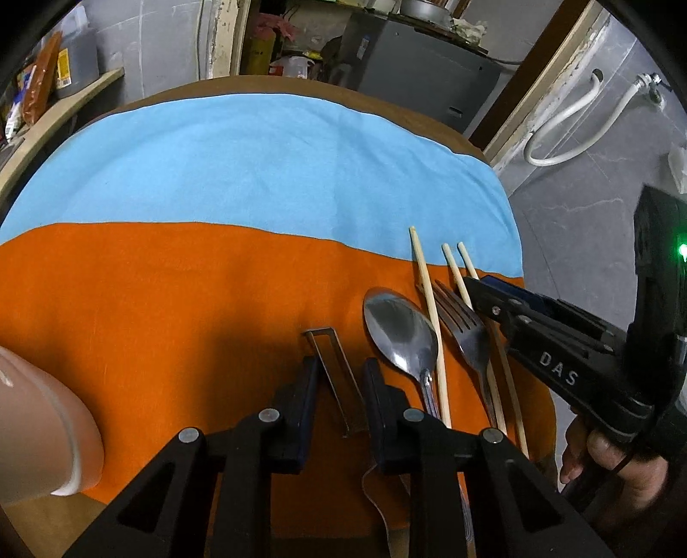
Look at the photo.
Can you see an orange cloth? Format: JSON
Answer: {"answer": true}
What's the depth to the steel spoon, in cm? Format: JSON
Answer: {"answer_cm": 13.1}
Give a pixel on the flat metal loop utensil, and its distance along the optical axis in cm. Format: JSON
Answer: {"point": [330, 368], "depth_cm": 11.9}
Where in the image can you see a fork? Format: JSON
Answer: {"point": [464, 326]}
